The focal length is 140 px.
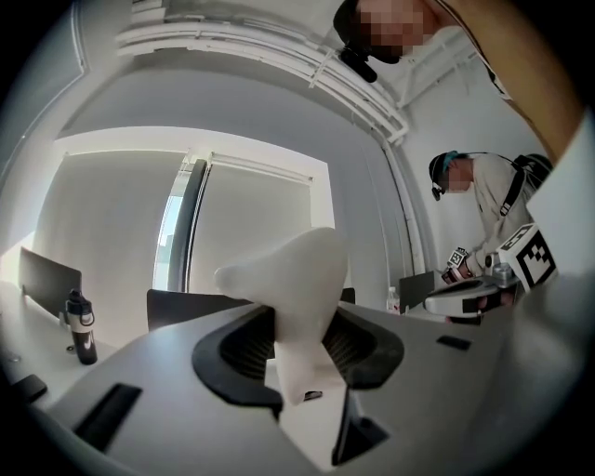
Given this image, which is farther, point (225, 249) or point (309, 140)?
point (309, 140)

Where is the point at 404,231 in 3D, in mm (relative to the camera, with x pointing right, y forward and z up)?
(1117, 1238, 62)

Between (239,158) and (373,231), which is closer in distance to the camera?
(239,158)

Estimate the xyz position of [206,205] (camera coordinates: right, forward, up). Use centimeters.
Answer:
(-48.7, 67.9, 16.9)

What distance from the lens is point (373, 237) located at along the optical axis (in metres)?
0.931

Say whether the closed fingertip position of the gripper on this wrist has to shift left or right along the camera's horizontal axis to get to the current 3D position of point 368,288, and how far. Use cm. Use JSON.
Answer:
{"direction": "right", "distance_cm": 44.3}

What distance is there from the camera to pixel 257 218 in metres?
0.788

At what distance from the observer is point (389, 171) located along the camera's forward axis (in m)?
1.454

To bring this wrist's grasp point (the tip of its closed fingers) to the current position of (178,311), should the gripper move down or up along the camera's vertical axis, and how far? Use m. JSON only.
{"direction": "down", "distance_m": 0.178}

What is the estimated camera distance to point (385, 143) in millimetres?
1550

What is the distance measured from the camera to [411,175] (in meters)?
1.497

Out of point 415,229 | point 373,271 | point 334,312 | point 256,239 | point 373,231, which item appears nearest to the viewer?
point 334,312

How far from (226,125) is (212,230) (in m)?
0.594

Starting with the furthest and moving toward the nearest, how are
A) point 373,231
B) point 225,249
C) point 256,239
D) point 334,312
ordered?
point 373,231 > point 256,239 > point 225,249 > point 334,312

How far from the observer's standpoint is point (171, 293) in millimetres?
329

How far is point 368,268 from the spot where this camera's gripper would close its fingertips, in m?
0.866

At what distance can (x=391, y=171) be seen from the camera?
4.877 feet

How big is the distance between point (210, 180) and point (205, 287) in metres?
0.592

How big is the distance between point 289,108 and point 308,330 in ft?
4.628

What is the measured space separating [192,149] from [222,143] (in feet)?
0.659

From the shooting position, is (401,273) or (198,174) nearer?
(198,174)

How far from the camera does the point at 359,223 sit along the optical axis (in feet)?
2.911

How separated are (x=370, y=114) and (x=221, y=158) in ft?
5.803

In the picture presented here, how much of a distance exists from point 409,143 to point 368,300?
2.345 m

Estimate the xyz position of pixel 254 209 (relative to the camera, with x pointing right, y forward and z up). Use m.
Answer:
(-0.246, 0.790, 0.160)

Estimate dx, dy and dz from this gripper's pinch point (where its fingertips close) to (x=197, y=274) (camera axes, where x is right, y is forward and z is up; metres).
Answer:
(-0.493, 0.484, -0.132)

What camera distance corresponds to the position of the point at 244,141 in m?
0.674
